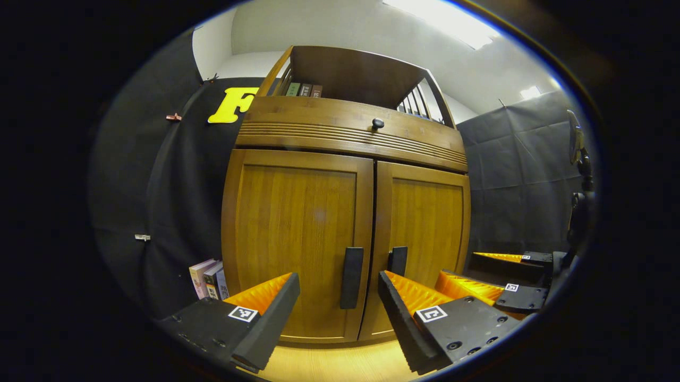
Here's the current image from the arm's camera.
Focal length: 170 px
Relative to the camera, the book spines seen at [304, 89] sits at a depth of 57.1 cm.
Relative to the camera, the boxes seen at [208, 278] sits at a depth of 31.6 cm.
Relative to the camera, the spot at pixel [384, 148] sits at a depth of 33.0 cm.
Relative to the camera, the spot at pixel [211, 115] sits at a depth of 64.4 cm.
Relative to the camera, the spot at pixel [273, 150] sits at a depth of 29.4 cm.
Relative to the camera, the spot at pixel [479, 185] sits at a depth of 90.5 cm.
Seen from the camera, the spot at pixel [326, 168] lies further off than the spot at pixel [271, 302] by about 21.7 cm.
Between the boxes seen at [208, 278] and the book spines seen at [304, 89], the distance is 83.4 cm.
